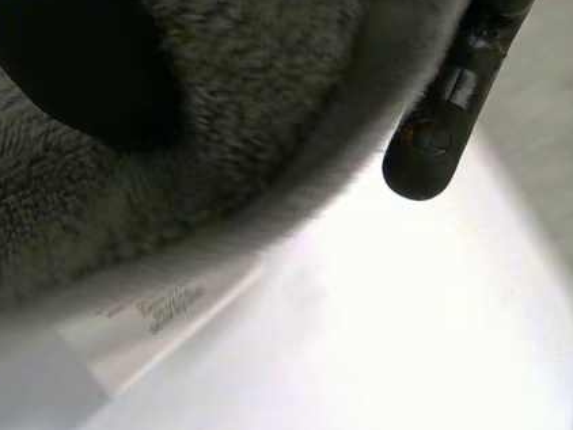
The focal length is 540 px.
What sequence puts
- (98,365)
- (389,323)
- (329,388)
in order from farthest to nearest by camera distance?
(389,323) > (329,388) > (98,365)

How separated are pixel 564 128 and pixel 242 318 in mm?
441

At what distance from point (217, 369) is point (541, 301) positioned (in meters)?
0.399

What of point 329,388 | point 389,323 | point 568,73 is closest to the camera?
point 329,388

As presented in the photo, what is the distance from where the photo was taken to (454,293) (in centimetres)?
39.2

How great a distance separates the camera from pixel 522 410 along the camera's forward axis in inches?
15.42

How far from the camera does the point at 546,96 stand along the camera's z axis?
0.538 m

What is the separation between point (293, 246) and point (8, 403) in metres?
0.157

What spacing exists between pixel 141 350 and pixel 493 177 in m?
0.475

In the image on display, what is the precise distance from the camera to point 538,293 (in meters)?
0.521

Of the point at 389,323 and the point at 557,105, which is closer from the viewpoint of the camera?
the point at 389,323

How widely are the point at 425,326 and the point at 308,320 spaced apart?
10.9cm

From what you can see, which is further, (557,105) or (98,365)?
(557,105)

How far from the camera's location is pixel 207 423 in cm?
20.6

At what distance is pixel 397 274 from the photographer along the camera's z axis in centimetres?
34.7

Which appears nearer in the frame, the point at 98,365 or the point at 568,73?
the point at 98,365

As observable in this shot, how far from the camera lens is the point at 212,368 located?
218 millimetres

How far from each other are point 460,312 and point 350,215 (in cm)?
12.0

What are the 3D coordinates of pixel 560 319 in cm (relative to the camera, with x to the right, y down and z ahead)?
(26.3, 10.0, 53.4)

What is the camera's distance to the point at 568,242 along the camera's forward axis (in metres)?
0.576

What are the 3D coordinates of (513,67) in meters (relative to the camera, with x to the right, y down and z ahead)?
(0.229, -0.150, 0.544)

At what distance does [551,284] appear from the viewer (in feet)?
1.851

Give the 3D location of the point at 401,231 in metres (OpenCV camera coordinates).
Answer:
(0.079, 0.011, 0.375)
